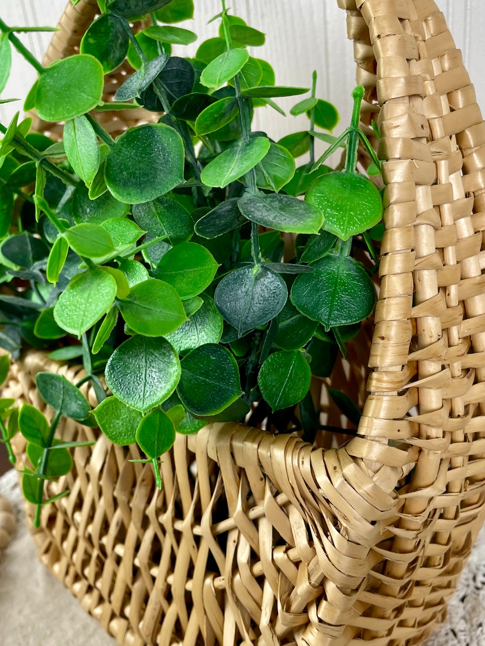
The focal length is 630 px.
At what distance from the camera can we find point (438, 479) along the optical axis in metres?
0.39

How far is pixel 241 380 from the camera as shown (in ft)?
1.49

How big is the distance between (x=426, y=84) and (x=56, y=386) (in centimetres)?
34

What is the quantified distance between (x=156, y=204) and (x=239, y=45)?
6.7 inches

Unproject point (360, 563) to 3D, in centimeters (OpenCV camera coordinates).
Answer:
(7, 15, 38)

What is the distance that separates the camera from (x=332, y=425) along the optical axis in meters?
0.67

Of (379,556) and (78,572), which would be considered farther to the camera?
(78,572)

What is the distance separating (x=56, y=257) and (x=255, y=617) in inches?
11.4

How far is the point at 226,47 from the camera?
1.55 ft

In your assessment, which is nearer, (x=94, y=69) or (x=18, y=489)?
(x=94, y=69)

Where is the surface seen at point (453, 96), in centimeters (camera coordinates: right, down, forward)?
(13, -14, 40)

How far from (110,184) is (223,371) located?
0.13 meters

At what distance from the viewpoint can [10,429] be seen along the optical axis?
53 cm

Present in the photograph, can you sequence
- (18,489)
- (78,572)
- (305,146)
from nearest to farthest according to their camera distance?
(305,146) < (78,572) < (18,489)

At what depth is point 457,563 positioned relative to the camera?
1.64ft

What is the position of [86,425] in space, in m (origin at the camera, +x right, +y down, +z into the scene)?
(-0.13, 0.08, 0.51)

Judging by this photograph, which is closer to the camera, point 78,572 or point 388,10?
point 388,10

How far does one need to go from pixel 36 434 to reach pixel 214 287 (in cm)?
22

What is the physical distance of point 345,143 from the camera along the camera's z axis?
45cm

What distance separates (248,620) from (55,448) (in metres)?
0.21

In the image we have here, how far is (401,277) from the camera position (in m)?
0.36

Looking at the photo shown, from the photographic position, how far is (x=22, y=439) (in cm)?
68

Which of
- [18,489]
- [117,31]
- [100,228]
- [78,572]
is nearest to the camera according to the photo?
[100,228]
